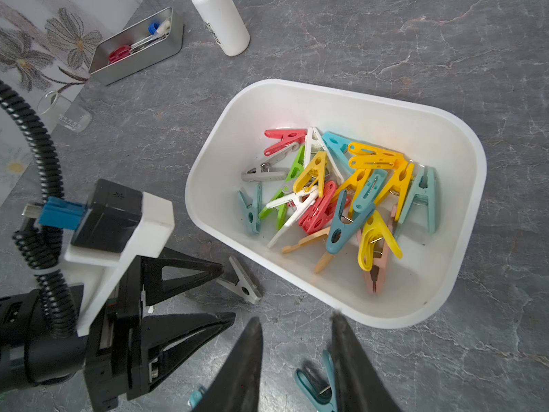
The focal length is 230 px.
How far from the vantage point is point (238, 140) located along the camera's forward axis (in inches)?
11.04

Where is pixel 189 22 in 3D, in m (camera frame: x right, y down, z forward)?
(-0.170, -0.348, 0.477)

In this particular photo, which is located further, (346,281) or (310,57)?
(310,57)

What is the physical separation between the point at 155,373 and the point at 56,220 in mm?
126

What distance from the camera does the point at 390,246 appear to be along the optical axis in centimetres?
17.7

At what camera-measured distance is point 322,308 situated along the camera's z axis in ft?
0.736

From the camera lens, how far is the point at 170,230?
15.6cm

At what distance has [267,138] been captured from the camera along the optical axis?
0.302 m

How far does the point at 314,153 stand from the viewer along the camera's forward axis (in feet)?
0.855

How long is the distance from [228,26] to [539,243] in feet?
1.429

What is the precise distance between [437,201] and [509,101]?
0.419 feet

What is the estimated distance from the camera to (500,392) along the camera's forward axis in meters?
0.161

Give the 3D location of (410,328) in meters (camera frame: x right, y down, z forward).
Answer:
(0.116, 0.097, 0.192)

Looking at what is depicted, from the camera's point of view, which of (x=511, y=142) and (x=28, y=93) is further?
(x=28, y=93)

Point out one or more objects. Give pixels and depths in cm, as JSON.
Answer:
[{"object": "box", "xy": [368, 114], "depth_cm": 21.1}, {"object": "metal tray", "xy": [147, 57], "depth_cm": 46.0}]

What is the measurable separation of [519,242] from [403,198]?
9.5cm

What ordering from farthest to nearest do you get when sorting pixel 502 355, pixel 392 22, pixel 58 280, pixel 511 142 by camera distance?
pixel 392 22, pixel 511 142, pixel 502 355, pixel 58 280

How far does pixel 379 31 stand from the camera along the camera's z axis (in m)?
0.296
